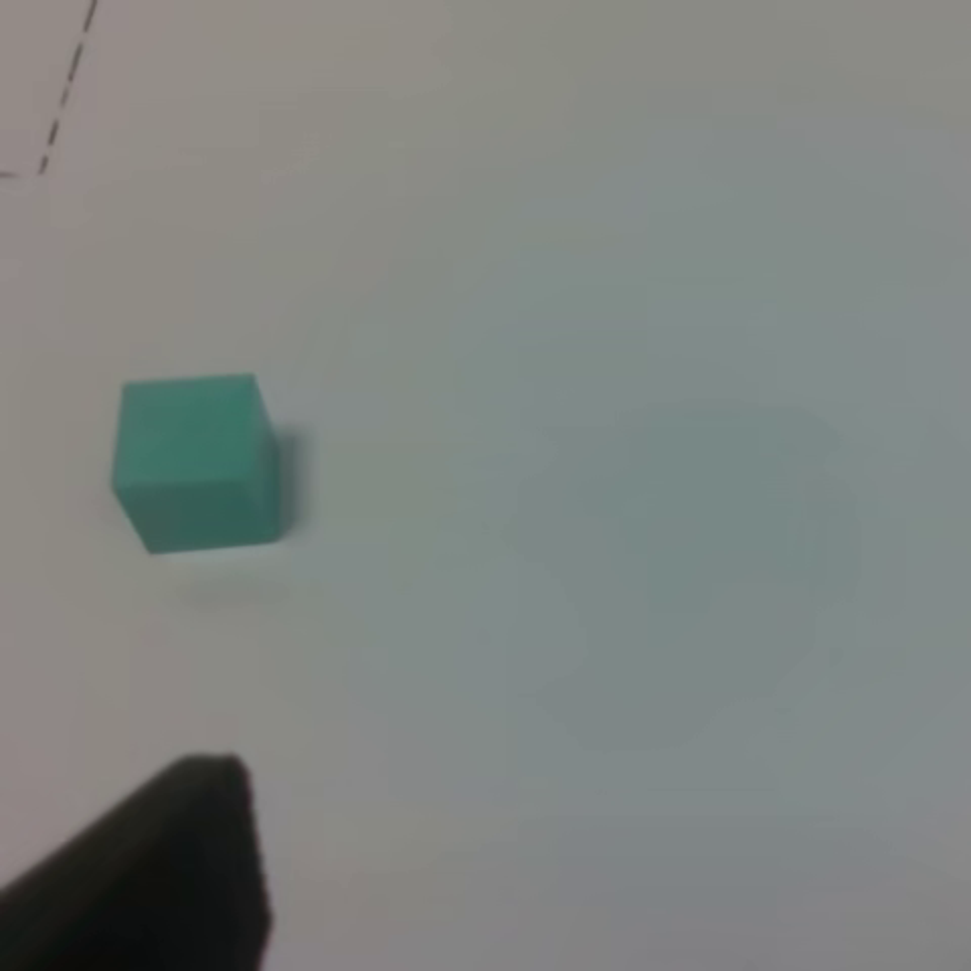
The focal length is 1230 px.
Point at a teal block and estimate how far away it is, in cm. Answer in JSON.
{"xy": [195, 462], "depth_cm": 38.3}
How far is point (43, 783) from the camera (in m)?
0.360
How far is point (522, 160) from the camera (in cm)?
52.2
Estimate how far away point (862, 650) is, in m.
0.398
